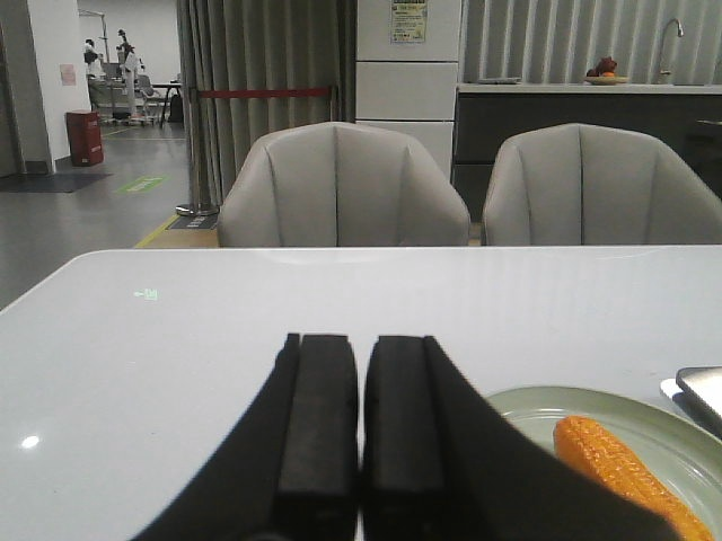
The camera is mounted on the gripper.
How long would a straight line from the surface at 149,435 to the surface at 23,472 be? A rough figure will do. 0.09 m
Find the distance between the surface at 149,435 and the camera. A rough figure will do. 0.43 m
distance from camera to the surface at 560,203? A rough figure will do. 1.18 m
